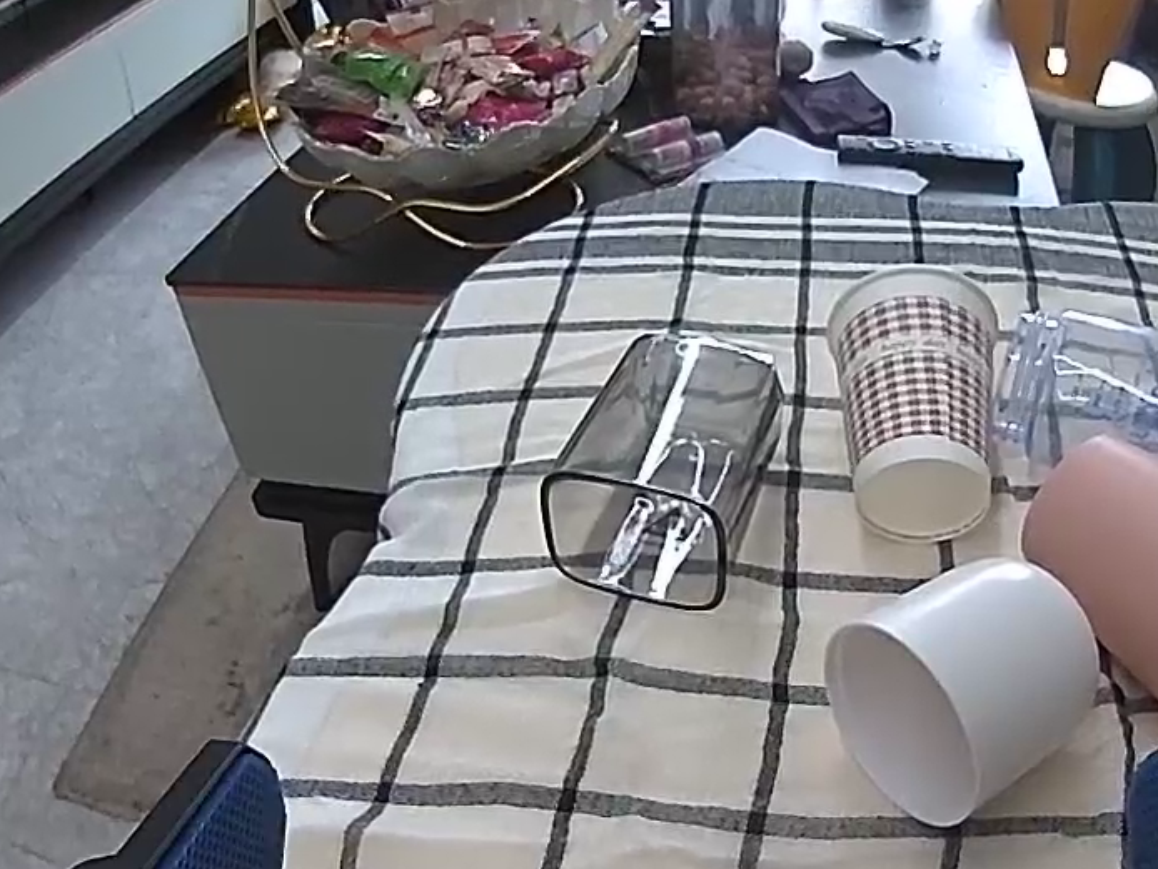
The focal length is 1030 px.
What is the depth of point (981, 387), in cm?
38.3
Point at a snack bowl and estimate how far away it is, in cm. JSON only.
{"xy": [469, 95], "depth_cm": 72.2}
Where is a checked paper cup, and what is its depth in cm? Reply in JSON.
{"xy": [920, 421], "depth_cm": 36.5}
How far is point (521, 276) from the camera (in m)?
0.534
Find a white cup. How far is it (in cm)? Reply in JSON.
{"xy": [961, 688], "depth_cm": 26.6}
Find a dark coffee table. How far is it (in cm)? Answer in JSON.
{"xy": [983, 77], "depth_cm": 99.9}
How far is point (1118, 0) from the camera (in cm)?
121.2
